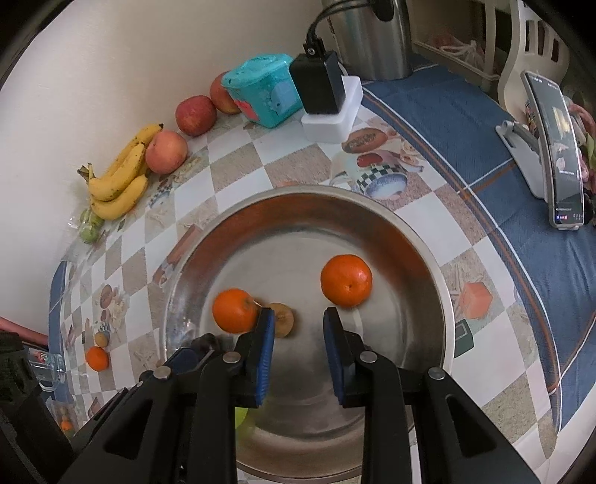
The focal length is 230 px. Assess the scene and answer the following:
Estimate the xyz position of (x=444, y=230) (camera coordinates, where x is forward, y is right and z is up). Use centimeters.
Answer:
(16.1, 12.3, 2.2)

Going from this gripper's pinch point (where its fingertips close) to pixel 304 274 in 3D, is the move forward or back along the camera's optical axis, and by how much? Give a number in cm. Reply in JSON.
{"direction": "forward", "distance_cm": 5.9}

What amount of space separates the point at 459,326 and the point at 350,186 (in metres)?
0.154

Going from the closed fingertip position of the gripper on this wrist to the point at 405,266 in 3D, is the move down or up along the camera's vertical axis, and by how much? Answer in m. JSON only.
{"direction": "up", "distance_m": 0.030}

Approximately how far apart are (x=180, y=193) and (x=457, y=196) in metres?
0.330

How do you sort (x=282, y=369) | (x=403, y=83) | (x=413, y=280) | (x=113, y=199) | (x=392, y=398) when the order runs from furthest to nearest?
1. (x=113, y=199)
2. (x=403, y=83)
3. (x=282, y=369)
4. (x=413, y=280)
5. (x=392, y=398)

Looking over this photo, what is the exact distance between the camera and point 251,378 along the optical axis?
7.1 cm

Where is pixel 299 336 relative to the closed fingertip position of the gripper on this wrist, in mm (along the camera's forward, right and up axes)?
(43, 1, -26)

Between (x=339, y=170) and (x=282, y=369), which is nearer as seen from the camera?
(x=282, y=369)

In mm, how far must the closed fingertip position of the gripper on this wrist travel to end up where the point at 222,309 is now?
69

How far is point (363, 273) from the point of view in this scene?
5.73 inches

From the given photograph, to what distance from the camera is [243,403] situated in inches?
2.59

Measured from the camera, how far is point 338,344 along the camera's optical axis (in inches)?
3.38

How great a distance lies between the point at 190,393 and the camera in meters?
0.065

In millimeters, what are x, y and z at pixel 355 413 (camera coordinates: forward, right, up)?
(136, 43, -117)

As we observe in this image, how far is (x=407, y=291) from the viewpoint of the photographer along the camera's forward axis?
5.84 inches

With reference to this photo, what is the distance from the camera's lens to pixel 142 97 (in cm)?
27.9

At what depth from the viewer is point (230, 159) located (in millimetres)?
270

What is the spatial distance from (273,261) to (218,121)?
295 millimetres

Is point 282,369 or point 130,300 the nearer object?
point 282,369

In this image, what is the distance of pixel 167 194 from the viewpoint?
294 millimetres

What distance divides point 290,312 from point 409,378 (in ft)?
0.358

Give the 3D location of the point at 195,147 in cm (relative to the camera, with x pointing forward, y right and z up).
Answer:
(31.9, -16.7, 17.9)

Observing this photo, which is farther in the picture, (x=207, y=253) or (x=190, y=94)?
(x=190, y=94)

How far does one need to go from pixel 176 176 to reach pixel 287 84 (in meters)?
0.212

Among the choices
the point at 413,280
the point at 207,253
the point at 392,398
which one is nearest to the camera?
the point at 392,398

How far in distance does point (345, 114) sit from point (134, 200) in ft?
1.162
